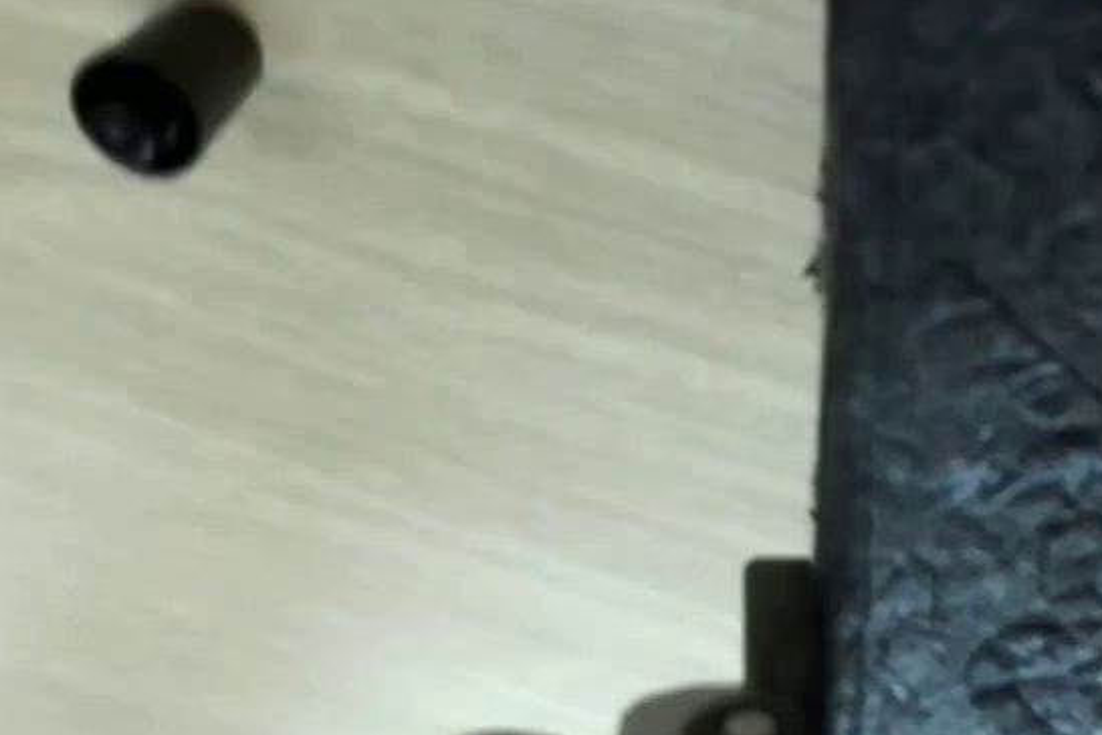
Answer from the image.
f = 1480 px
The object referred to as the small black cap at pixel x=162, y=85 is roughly 2.7 centimeters long.
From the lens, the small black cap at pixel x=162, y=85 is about 19.0 centimeters away.
